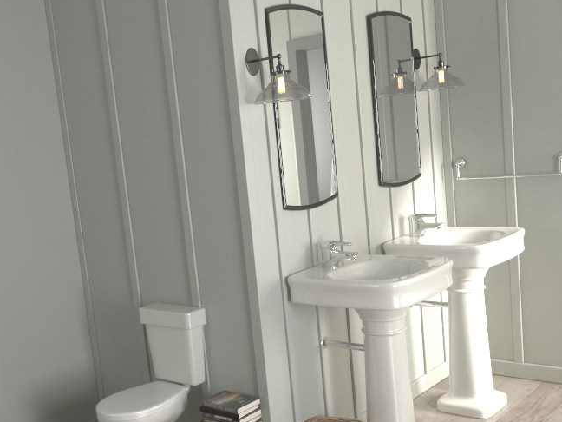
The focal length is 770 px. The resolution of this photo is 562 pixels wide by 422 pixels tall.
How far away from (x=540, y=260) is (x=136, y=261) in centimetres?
218

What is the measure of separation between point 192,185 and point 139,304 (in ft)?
2.34

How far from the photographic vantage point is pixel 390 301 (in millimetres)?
3031

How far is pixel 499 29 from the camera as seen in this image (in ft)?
14.0

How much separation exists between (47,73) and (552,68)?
8.36 ft

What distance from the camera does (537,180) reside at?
14.0 feet

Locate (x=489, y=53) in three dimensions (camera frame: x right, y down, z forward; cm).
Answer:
(110, -83, 431)

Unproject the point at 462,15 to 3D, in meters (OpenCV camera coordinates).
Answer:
(0.97, -1.05, 4.37)

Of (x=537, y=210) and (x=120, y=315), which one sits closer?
(x=120, y=315)

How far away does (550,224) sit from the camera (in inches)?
167

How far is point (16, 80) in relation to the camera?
11.8 ft

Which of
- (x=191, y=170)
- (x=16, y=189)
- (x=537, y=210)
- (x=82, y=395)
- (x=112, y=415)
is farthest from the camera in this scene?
(x=537, y=210)

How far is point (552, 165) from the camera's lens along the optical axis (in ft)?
13.8

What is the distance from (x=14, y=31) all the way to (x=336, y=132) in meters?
1.60

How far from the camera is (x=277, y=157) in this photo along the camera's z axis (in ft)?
10.8

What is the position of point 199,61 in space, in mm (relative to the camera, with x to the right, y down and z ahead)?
(-337, -619, 3202)

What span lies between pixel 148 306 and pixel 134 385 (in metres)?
0.54

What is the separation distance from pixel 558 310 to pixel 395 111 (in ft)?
4.56

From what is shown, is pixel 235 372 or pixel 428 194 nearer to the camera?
pixel 235 372

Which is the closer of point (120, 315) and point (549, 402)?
point (120, 315)

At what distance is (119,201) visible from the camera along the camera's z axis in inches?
143

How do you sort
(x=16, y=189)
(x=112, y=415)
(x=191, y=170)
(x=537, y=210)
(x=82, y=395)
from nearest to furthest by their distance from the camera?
(x=112, y=415) < (x=191, y=170) < (x=16, y=189) < (x=82, y=395) < (x=537, y=210)

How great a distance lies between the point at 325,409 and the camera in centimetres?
358
